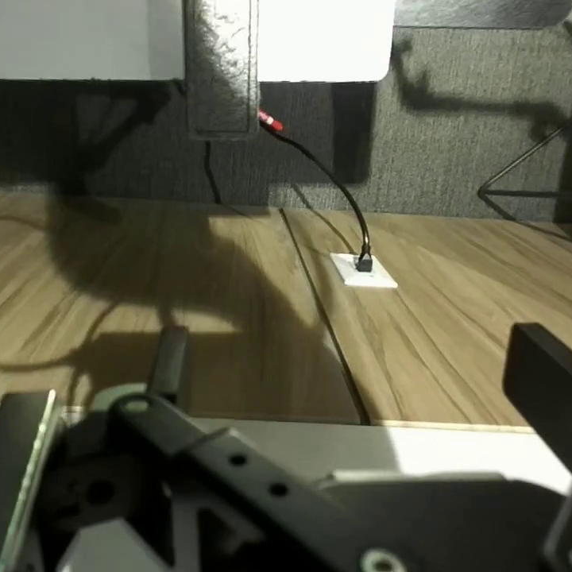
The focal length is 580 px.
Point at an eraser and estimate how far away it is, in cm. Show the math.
Pixel: (222, 75)
Edges: (187, 70), (256, 69)
Size in pixels = sqrt((256 - 187)^2 + (70 - 69)^2) = 69 px
Physical size ≈ 4.7 cm
Depth = focal length * physical size / size in pixels = 580 * 4.7 / 69 = 39.5 cm
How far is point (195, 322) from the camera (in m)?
0.76
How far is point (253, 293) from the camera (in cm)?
86.3
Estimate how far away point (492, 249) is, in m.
1.17
